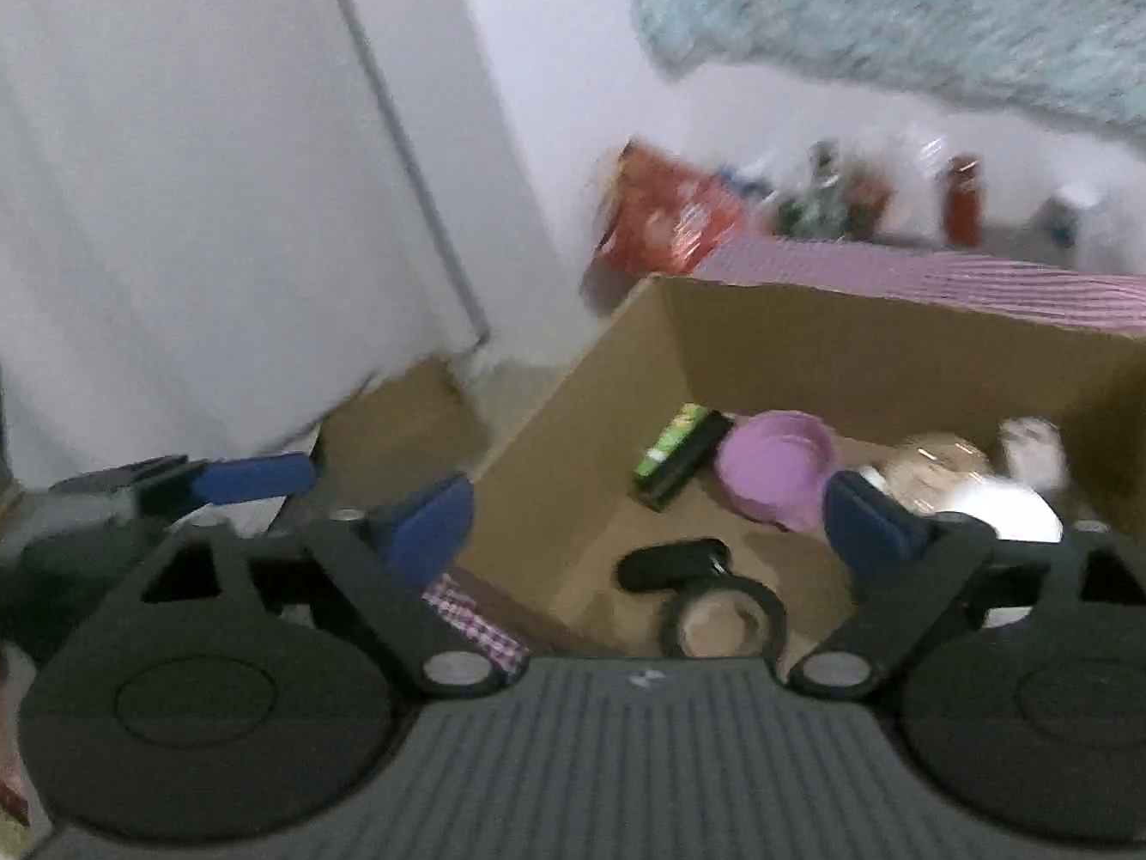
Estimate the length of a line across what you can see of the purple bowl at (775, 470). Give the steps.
Actual span: about 8.1 cm
Opposite edges: (758, 522), (795, 411)
Span in pixels = sqrt((795 - 758)^2 + (522 - 411)^2) = 117 px
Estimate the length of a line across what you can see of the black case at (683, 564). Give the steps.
Actual span: about 7.6 cm
Opposite edges: (615, 578), (731, 555)
Span in pixels = sqrt((731 - 615)^2 + (578 - 555)^2) = 118 px
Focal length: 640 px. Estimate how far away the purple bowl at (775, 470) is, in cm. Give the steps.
Depth = focal length * actual span / span in pixels = 640 * 8.1 / 117 = 44.3 cm
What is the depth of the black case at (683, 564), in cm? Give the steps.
Depth = focal length * actual span / span in pixels = 640 * 7.6 / 118 = 41.2 cm
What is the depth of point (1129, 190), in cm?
112.9
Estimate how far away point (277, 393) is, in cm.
115.4
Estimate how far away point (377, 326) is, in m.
1.336
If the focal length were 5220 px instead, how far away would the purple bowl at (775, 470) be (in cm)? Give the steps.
Depth = focal length * actual span / span in pixels = 5220 * 8.1 / 117 = 361.4 cm
